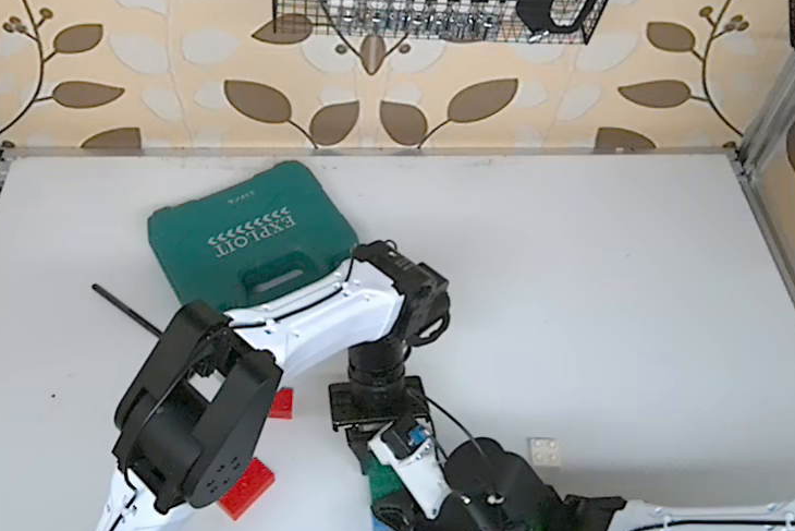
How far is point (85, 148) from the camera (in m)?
1.265
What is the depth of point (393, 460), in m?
0.761
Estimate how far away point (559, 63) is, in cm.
113.7
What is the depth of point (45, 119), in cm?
121.9
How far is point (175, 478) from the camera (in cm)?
57.2
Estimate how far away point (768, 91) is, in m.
1.170
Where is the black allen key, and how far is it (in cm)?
(114, 301), 106.0 cm
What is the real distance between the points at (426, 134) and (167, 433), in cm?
77.7
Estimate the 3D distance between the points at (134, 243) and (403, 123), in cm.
44.3
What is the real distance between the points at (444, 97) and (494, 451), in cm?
64.3
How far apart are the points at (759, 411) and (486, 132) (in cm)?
53.4
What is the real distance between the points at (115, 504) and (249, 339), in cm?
16.6
